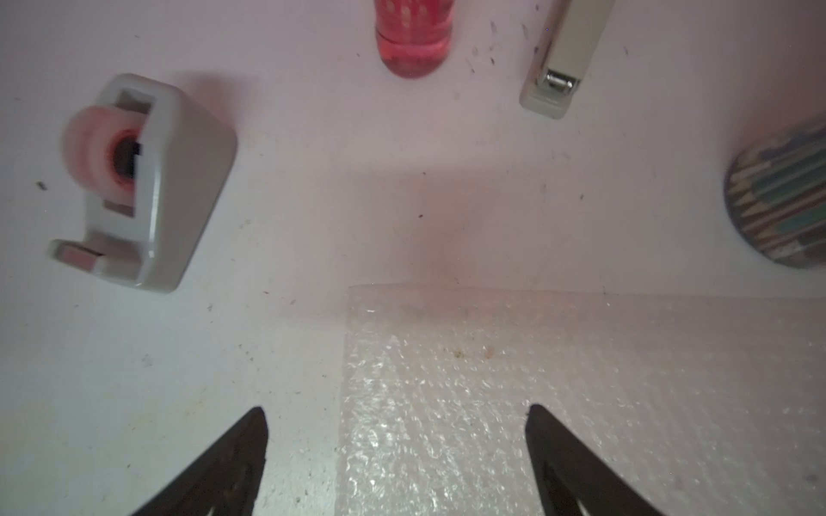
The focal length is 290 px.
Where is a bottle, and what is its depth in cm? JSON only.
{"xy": [414, 24], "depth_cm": 18.0}
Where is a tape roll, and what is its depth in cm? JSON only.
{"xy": [101, 133], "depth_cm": 15.9}
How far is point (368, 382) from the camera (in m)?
0.189
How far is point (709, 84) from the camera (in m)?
0.215
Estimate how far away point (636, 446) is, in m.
0.180
